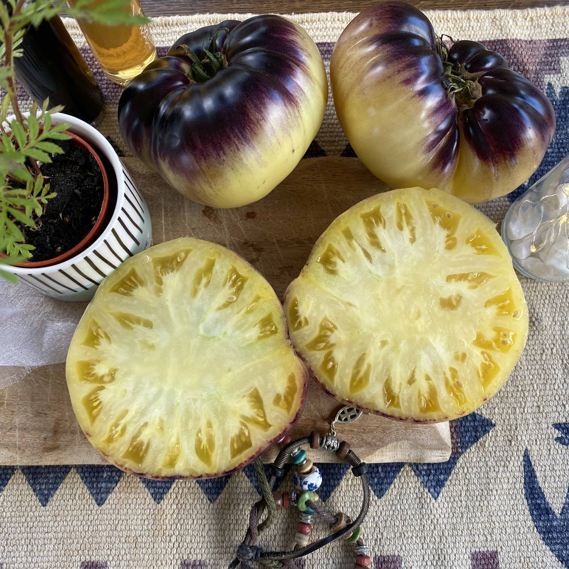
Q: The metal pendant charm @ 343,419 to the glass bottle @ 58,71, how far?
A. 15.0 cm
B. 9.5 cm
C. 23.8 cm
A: C. 23.8 cm
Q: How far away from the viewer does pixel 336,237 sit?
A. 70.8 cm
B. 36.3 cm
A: B. 36.3 cm
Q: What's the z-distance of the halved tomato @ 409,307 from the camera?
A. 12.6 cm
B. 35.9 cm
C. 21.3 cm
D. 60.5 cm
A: B. 35.9 cm
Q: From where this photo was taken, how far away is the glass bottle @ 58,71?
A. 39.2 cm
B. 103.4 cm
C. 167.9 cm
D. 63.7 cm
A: A. 39.2 cm
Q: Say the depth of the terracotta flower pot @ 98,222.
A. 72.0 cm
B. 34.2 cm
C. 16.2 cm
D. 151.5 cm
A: B. 34.2 cm
